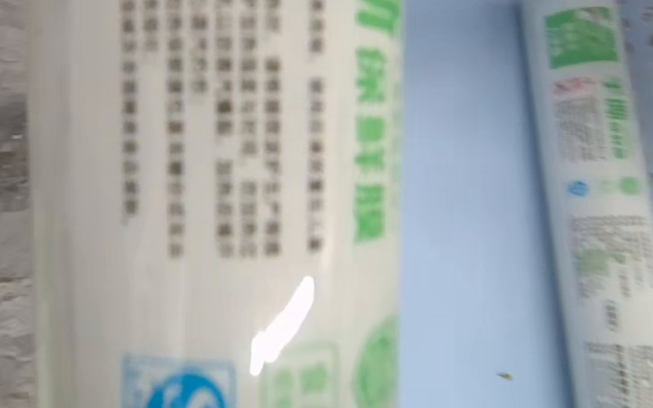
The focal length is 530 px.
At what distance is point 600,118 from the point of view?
0.315 meters

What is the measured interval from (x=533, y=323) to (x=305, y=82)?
0.308 m

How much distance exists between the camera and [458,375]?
30.8 cm

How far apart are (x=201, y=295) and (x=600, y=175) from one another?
0.300m

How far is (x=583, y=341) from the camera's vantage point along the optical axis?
1.024 feet

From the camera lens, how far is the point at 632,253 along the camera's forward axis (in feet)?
1.002

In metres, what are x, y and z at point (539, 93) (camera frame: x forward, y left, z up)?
(0.333, -0.118, 0.062)

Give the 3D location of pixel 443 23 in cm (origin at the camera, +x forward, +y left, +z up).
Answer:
(33.7, -6.8, 10.6)

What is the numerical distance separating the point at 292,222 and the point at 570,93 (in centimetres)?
30.1

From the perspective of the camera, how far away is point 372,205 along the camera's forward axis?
0.209 ft

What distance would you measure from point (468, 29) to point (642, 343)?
0.598 feet

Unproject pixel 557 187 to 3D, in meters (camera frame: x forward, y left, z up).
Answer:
(0.324, -0.122, 0.011)

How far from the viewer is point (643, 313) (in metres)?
0.302

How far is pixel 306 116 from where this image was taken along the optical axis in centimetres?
5.6

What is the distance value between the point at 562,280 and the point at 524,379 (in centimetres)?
5.5

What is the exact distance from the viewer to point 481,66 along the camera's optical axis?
1.131ft

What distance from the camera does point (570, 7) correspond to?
0.324 m

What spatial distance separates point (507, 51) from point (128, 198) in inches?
13.49
